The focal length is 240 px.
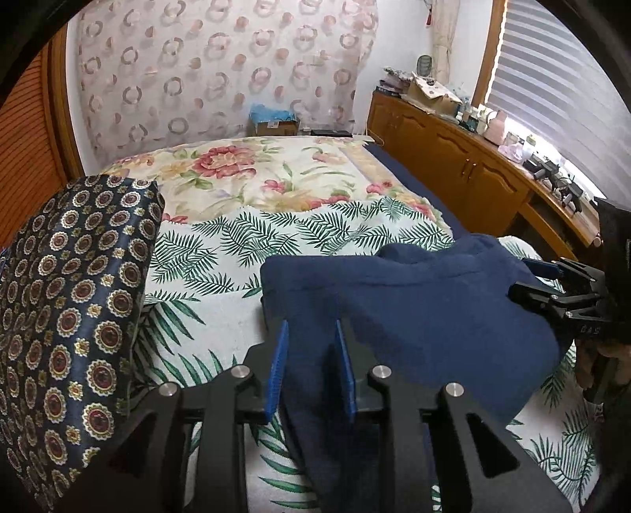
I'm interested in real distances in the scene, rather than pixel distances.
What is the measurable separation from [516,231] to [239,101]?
1.962m

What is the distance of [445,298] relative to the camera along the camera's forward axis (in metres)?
0.155

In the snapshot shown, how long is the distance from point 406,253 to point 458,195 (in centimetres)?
138.3

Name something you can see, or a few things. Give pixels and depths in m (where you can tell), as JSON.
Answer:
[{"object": "fern-print sheet", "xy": [221, 253], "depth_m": 0.528}, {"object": "small box", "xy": [274, 126], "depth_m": 1.457}, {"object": "flowered blanket", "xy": [244, 174], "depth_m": 0.835}, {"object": "dark patterned cushion", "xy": [67, 316]}, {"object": "navy garment", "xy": [426, 312], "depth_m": 0.145}, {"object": "wooden cabinet", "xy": [465, 166], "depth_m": 1.129}]

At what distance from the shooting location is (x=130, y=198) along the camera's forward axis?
130 mm

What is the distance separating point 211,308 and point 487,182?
1.407 m

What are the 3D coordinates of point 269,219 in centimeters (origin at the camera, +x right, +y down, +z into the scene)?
(-11.7, -11.3, 62.5)

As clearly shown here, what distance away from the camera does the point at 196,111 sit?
4.401 feet

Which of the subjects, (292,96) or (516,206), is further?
(292,96)

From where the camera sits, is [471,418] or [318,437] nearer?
[471,418]

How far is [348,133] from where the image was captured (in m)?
1.846

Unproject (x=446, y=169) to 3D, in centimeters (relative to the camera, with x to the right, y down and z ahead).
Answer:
(83.0, -57.9, 127.6)

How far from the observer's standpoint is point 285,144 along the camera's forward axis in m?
1.064

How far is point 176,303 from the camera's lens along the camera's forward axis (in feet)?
0.551

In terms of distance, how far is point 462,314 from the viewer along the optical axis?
5.81 inches

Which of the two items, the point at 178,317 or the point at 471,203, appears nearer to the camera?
the point at 178,317

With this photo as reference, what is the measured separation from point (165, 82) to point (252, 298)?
181.3 cm

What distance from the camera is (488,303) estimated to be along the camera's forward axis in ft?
0.515
